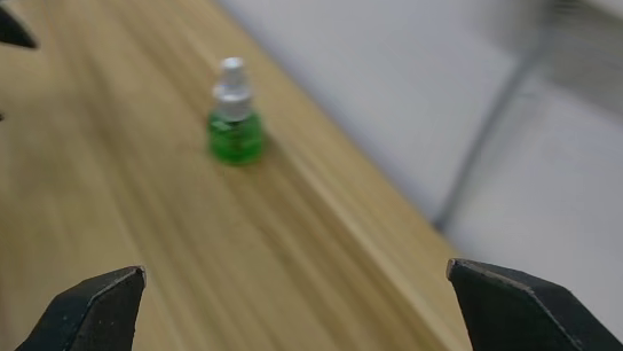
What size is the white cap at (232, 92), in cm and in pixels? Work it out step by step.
Actual span ≈ 4.4 cm
Endpoints: (232, 57), (232, 121)
Span in the image = 121 - 57 = 64 px
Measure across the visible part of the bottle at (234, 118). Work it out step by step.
Actual span ≈ 8.2 cm
Endpoints: (229, 57), (238, 164)
Span in the image = sqrt((238 - 229)^2 + (164 - 57)^2) = 107 px
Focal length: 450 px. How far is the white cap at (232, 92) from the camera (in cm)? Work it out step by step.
Depth = focal length * actual span / span in the image = 450 * 4.4 / 64 = 30.9 cm
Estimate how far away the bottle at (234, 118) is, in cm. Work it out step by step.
Depth = focal length * actual span / span in the image = 450 * 8.2 / 107 = 34.5 cm
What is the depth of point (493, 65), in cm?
25.1
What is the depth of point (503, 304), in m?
0.082
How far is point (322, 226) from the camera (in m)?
0.328
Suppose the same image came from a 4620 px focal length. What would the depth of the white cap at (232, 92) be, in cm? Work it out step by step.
Depth = focal length * actual span / span in the image = 4620 * 4.4 / 64 = 317.6 cm
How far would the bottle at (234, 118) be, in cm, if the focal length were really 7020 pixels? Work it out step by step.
Depth = focal length * actual span / span in the image = 7020 * 8.2 / 107 = 538.0 cm
